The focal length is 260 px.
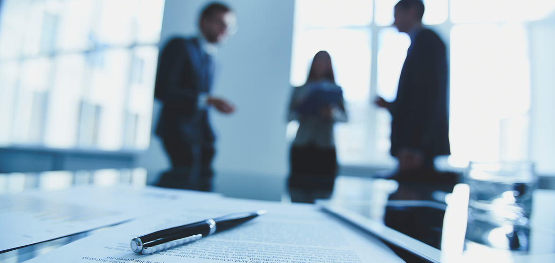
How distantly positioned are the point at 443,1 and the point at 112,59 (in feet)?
12.9

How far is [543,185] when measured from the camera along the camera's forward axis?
222 centimetres

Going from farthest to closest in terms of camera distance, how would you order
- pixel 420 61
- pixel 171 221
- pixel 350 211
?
1. pixel 420 61
2. pixel 350 211
3. pixel 171 221

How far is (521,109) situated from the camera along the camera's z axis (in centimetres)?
252

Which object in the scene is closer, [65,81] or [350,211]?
[350,211]

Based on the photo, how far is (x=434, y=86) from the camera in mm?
1269

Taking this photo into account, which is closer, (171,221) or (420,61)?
(171,221)

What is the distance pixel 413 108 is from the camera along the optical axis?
1292mm

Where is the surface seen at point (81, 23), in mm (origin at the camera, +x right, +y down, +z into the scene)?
(-2533, -1396, 3344)

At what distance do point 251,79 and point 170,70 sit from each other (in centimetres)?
155

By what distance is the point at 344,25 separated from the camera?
9.45 ft

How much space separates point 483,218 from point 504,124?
2.91 m

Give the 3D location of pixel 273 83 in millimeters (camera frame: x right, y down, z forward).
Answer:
(-46, -495, 2682)

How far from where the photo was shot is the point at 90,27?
3.35 metres

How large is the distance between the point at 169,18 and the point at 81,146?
178cm

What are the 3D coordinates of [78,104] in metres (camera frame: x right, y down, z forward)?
(-2.40, -0.33, 3.12)

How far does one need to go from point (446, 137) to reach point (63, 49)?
422cm

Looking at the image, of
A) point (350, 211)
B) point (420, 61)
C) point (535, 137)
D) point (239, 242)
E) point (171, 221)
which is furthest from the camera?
point (535, 137)

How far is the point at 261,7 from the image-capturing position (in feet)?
9.05

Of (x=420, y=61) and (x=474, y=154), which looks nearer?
(x=420, y=61)

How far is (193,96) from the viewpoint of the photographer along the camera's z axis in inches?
48.8

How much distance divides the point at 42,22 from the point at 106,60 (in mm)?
1092

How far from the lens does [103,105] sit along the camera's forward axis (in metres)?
3.11
